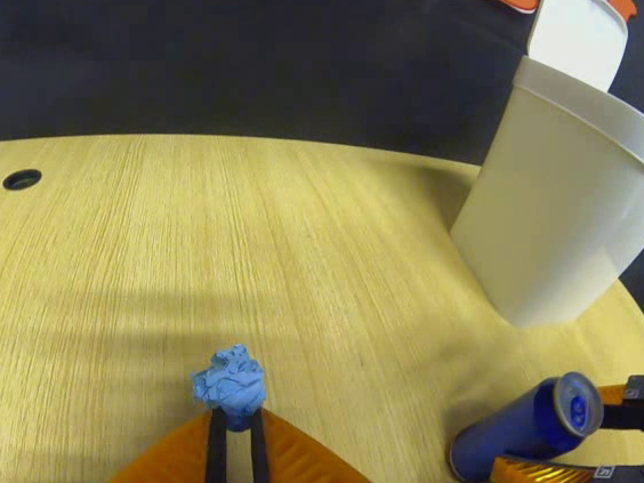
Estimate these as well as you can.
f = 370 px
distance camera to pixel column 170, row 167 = 35.5 centimeters
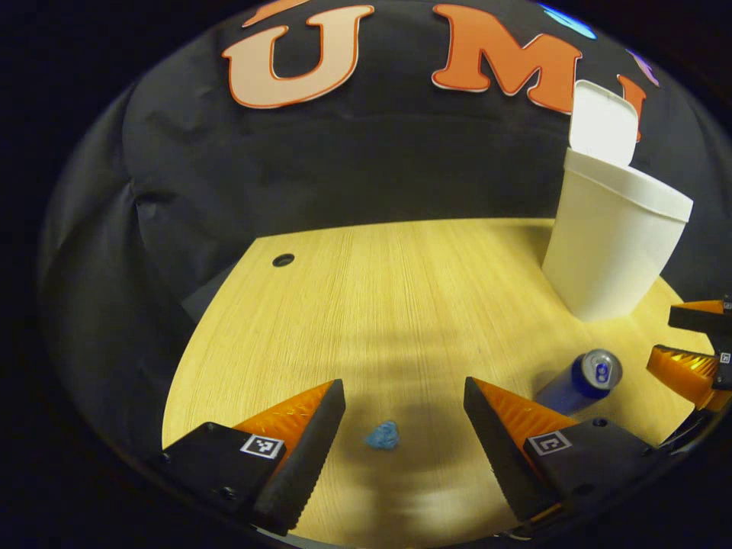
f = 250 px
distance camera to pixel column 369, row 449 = 17.1 centimeters
